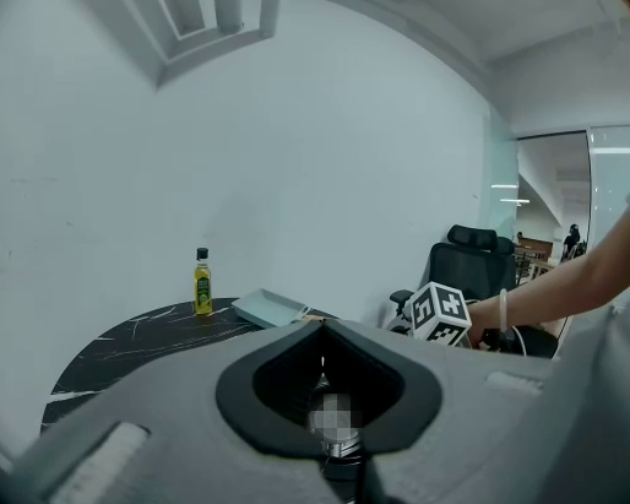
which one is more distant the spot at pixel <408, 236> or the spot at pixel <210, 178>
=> spot at pixel <408, 236>
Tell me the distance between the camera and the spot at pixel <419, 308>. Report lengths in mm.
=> 272
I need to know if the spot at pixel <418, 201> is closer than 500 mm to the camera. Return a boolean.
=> false
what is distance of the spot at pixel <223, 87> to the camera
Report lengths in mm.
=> 649
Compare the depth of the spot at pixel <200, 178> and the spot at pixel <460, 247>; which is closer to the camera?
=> spot at pixel <200, 178>
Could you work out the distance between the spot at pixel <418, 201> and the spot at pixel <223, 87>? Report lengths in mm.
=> 1324
